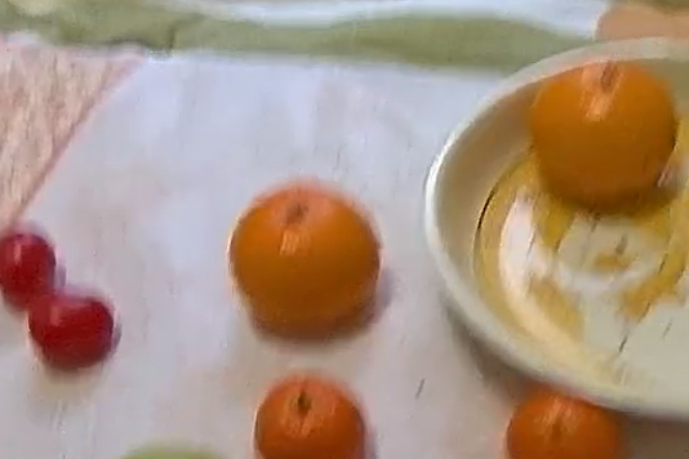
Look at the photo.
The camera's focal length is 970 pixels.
**Question:** Pushing the orange at (600, 125) from its right side in the image, would it travel toward the edge or the middle of the photo?
**Answer:** the middle

**Question:** As a diptych made by cutting this image in two, which panel omits the orange at (600, 125), left or right?
**Answer:** left

